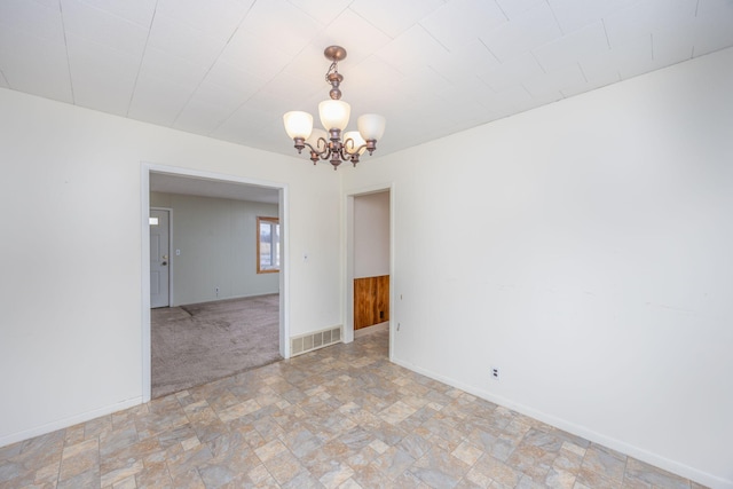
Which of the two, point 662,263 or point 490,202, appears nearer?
point 662,263

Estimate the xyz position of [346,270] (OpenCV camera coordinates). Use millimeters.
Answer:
(-278, 366, 4102)

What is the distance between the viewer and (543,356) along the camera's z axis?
7.57 ft

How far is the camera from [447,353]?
9.64ft

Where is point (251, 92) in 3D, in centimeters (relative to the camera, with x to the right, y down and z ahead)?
(-81, -108, 209)

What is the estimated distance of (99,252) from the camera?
2.39 meters

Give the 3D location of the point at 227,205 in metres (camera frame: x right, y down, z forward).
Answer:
(-3.32, -0.93, 7.05)

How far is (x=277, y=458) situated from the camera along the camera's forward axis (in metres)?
1.92

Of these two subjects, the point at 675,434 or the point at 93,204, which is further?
the point at 93,204

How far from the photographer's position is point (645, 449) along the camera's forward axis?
1.88 metres

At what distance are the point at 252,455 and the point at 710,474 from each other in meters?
2.74

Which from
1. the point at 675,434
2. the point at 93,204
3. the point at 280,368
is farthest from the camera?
the point at 280,368

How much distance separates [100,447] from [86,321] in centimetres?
93

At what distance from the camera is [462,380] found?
111 inches

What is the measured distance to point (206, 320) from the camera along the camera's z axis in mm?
5230

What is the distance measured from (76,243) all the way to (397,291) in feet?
9.51

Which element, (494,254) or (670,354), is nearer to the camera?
(670,354)

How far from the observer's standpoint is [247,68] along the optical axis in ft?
5.90

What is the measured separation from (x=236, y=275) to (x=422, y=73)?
6669mm

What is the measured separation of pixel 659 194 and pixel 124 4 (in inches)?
119

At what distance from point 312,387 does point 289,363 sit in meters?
0.68

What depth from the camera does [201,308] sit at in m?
6.08

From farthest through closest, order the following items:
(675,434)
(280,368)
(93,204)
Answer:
(280,368), (93,204), (675,434)
